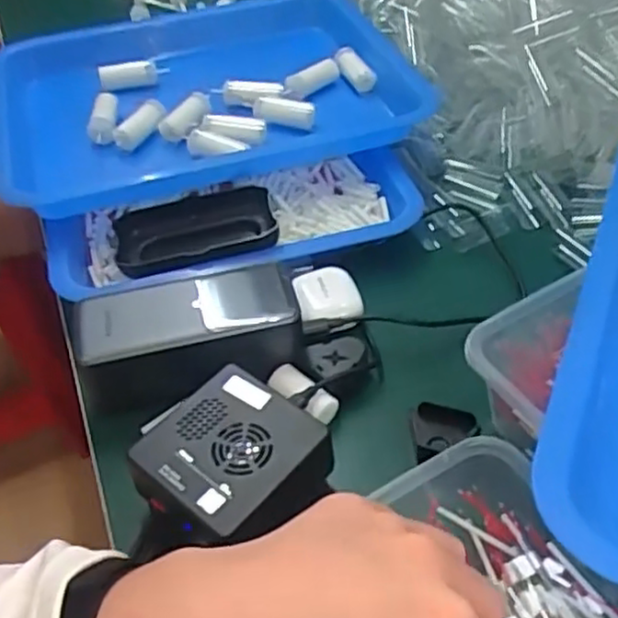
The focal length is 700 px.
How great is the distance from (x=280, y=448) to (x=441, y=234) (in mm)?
236

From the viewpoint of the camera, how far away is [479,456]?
322mm

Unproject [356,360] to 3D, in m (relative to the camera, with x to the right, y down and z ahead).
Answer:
(0.028, 0.031, 0.416)

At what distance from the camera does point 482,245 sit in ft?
1.67

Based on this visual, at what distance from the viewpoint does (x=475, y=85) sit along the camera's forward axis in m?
0.58

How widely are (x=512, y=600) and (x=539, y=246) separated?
0.937ft

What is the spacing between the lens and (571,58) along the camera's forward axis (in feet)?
1.87

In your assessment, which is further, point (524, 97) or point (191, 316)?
point (524, 97)

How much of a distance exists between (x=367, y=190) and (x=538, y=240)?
0.432 ft

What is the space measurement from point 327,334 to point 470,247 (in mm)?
146

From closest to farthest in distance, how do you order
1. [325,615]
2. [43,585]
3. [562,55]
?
[325,615], [43,585], [562,55]

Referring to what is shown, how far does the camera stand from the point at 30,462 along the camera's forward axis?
114.1 cm

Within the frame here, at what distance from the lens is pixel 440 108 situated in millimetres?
562

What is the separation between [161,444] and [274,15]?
0.47 metres

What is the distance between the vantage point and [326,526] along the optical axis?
24.3 cm

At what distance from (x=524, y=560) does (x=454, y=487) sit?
1.84 inches

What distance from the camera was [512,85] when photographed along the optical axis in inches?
22.51

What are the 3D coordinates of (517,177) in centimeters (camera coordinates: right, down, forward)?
(16.2, -10.2, 54.3)

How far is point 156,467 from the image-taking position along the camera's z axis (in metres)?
0.34

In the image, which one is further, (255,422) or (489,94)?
(489,94)

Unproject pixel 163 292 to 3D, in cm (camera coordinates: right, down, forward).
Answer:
(-8.7, -1.0, 41.8)

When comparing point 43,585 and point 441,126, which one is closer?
point 43,585

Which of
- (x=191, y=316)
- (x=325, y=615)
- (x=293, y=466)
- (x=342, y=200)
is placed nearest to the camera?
(x=325, y=615)
